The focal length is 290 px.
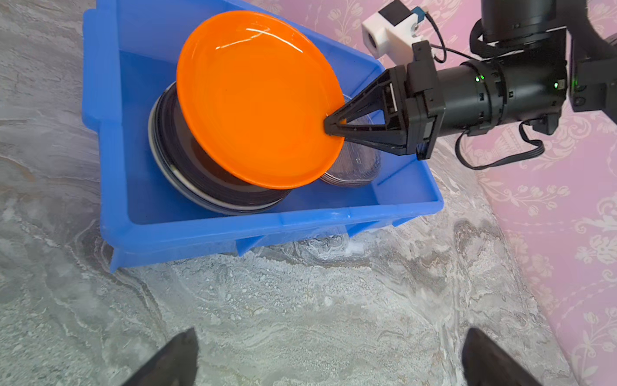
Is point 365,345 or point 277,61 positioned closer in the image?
point 277,61

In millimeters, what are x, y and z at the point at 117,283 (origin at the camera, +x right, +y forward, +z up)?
(-145, 241, -64)

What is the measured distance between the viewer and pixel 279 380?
0.904 feet

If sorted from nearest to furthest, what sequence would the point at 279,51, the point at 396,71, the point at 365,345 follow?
1. the point at 396,71
2. the point at 279,51
3. the point at 365,345

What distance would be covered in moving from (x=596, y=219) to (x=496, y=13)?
62.8 cm

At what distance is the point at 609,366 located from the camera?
0.581 metres

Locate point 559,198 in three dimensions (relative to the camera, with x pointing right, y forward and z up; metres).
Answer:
(0.587, 0.641, -0.011)

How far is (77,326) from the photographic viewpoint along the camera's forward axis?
220mm

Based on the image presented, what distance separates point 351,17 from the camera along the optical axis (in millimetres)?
530

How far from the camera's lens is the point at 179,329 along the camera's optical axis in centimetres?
25.1

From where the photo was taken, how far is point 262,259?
31.5cm

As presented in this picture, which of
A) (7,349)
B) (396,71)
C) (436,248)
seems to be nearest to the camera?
(7,349)

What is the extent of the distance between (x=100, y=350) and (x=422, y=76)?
301mm

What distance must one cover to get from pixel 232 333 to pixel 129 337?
3.03 inches

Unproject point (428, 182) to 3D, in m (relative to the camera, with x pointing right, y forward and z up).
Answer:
(0.164, 0.387, 0.014)

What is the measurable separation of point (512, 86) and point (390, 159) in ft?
0.708

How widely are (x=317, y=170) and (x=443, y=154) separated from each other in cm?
52.3

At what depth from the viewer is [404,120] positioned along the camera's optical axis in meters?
0.242

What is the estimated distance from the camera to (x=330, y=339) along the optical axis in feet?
1.045

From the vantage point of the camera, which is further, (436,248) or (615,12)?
(615,12)

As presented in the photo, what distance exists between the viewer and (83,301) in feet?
0.744

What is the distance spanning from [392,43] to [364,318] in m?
0.291

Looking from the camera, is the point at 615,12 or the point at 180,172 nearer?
the point at 180,172
